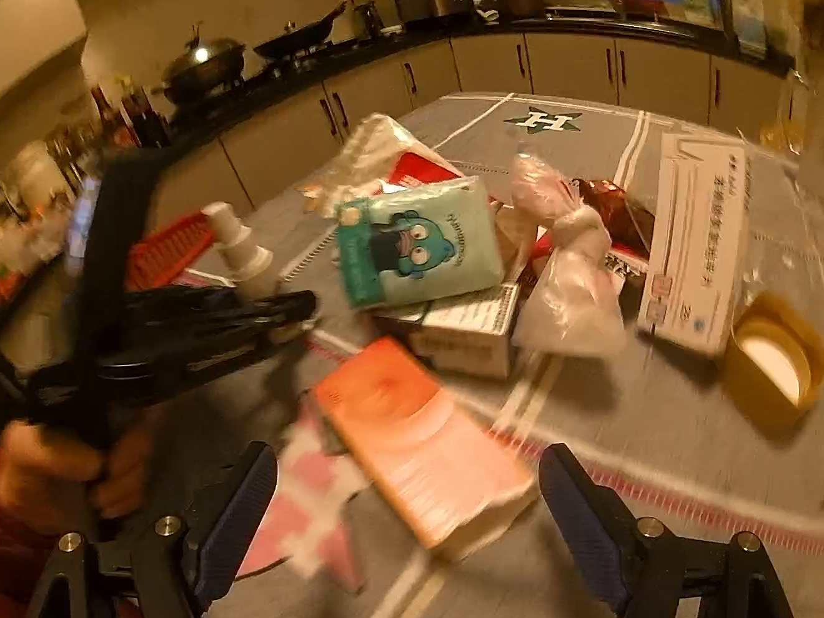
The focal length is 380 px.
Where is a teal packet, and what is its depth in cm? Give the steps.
Pixel: (418, 247)
Edge pixels: (337, 253), (494, 232)
Apparent span = sqrt((494 - 337)^2 + (253 - 232)^2) = 158 px
Real span: about 7.5 cm
Distance = focal length * real span / apparent span = 380 * 7.5 / 158 = 18.0 cm
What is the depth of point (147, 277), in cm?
46.6
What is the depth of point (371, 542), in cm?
14.6
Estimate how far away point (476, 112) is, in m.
0.459
